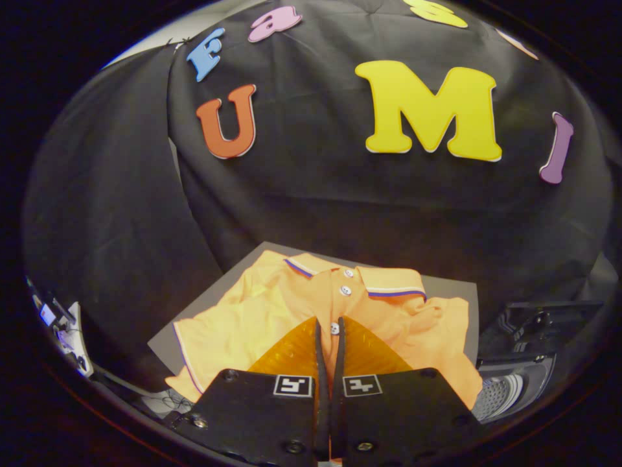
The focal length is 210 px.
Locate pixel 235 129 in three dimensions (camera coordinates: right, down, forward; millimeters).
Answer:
(-290, -437, 642)

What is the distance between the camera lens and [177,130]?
0.689 meters

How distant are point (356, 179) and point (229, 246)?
29.63 inches

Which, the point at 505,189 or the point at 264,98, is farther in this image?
the point at 264,98

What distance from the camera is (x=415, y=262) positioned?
0.656m

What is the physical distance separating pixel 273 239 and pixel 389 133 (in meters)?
0.652

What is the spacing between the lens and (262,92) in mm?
516

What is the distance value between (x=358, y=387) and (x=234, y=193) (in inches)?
34.66

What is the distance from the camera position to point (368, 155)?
1.728 ft

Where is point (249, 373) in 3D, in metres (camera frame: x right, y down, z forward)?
(-0.027, 0.065, 0.063)

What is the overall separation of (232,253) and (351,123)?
892 millimetres

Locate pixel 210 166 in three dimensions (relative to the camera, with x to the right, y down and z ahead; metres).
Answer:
(-0.439, -0.329, 0.783)

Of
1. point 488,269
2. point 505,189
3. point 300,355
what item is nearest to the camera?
point 300,355

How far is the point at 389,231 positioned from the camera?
0.640 meters

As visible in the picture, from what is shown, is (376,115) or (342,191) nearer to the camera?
(376,115)

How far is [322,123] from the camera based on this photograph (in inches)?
20.48

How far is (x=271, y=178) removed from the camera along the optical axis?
71.5cm

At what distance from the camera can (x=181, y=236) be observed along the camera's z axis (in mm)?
857

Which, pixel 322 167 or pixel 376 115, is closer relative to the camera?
pixel 376 115

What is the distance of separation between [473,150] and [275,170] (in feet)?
2.040

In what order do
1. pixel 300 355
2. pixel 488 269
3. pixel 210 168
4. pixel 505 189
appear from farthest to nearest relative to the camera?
pixel 210 168, pixel 488 269, pixel 505 189, pixel 300 355

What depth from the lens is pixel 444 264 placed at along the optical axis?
60.8 centimetres

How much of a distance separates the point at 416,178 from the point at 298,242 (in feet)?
1.744
